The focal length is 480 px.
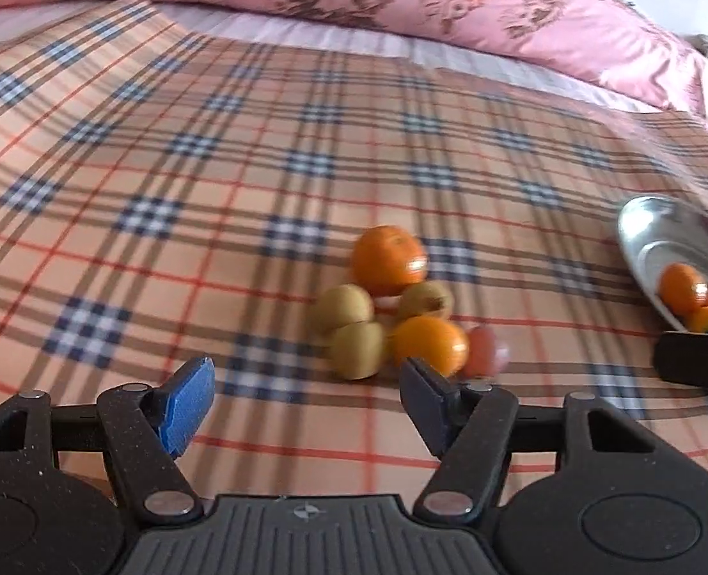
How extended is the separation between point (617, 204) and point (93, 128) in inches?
19.18

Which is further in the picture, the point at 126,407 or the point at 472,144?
the point at 472,144

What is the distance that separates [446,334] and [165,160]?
0.25 meters

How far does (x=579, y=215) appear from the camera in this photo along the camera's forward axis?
375 mm

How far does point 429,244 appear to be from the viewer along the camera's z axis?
316mm

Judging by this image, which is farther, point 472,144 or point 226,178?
point 472,144

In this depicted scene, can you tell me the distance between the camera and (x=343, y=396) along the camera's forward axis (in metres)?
0.22

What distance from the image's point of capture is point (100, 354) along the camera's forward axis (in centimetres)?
21.5

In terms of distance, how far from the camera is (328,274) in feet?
0.93

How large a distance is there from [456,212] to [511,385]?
15.1cm

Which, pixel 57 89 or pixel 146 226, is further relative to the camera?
pixel 57 89

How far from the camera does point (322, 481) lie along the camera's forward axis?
0.587 feet

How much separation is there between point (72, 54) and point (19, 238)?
0.900 feet

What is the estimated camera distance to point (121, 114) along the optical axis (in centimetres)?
38.7

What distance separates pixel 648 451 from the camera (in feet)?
0.24

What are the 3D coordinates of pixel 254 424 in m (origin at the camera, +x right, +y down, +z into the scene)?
(-0.043, 0.061, 0.202)

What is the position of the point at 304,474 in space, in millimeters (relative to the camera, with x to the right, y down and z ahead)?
(-19, 76, 180)

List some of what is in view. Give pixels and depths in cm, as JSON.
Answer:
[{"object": "pinkish grape", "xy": [485, 351], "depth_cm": 23.0}, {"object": "steel plate", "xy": [656, 235], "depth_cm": 36.7}]
